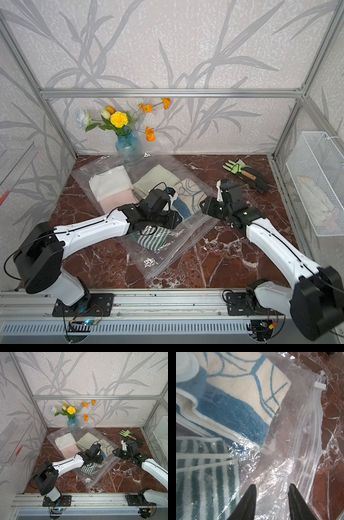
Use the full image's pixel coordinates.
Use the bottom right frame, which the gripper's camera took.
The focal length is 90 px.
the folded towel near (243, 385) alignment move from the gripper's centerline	Left by 4.9 centimeters, then up by 8.6 centimeters.
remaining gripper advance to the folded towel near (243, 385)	11.8 centimeters.
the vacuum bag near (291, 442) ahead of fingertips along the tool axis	13.8 centimeters.
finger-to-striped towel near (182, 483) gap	12.5 centimeters.
